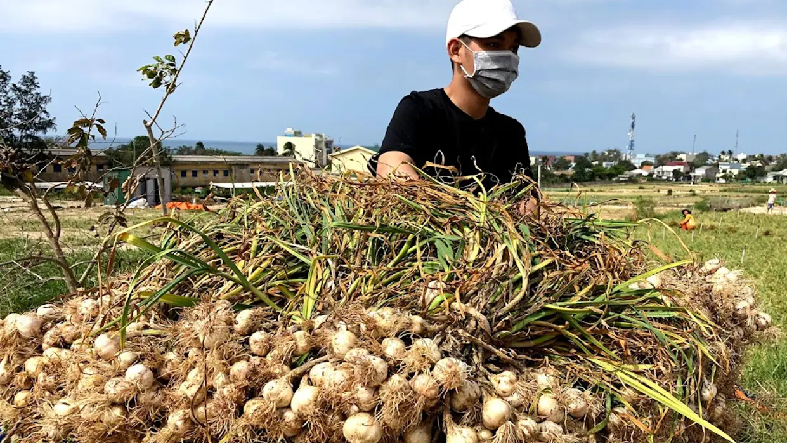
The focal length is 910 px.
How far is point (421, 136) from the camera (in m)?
2.485
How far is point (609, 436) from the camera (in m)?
1.626
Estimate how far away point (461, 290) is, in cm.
163.0
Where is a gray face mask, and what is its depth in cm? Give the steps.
Pixel: (492, 71)
Opposite edges: (469, 80), (519, 61)
Apparent span = sqrt((519 - 469)^2 + (80 - 61)^2) = 53 px
Real span: about 14.5 cm
Distance from the camera = focal length * real span / apparent span = 910 * 14.5 / 53 = 249.0 cm
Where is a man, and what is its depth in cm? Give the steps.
Pixel: (466, 103)
Opposite edges: (433, 176), (510, 2)
Apparent span = sqrt((510 - 433)^2 + (176 - 2)^2) = 190 px
Real span: about 52.1 cm
Distance from the camera = focal length * real span / apparent span = 910 * 52.1 / 190 = 249.5 cm
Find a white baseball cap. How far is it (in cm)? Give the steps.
Pixel: (489, 20)
Opposite edges: (450, 13), (538, 28)
Apparent span = sqrt((538 - 450)^2 + (28 - 13)^2) = 89 px
Real span: about 23.8 cm
Distance from the camera = focal length * real span / apparent span = 910 * 23.8 / 89 = 243.3 cm
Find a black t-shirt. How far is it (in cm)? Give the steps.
Pixel: (456, 139)
Opposite edges: (391, 123), (528, 158)
Apparent span = sqrt((528 - 391)^2 + (158 - 123)^2) = 141 px
Real span: about 40.0 cm
Distance from the camera = focal length * real span / apparent span = 910 * 40.0 / 141 = 258.2 cm
